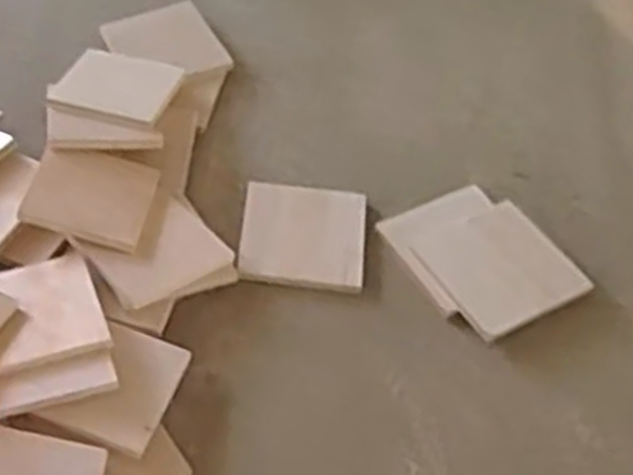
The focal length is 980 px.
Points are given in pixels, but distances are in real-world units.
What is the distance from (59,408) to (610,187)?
1.707 feet

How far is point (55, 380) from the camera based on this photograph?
2.240 feet

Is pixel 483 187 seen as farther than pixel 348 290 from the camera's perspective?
Yes

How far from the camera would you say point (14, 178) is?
790 mm

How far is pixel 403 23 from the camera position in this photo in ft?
3.25

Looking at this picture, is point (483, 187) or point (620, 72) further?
point (620, 72)

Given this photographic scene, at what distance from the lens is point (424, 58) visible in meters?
0.97

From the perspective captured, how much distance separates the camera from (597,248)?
0.89 metres

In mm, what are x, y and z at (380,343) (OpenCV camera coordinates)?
(46, 83, 791)

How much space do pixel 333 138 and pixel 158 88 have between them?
16.2cm

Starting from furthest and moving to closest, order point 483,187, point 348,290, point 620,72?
point 620,72 > point 483,187 > point 348,290

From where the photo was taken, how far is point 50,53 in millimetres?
951

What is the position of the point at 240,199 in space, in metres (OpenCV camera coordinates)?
(-0.066, -0.033, 0.849)

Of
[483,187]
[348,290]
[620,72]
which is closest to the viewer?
[348,290]

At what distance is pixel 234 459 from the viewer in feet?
2.35

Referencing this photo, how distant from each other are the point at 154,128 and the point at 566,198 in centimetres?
35.8

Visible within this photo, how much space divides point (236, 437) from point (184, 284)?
0.13 metres

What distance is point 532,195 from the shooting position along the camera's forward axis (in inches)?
35.84

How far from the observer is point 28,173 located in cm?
79.1

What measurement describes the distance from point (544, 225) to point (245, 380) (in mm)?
302

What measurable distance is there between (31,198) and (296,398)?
0.863 ft

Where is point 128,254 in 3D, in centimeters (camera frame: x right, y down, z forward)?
(-15.0, 1.3, 77.5)
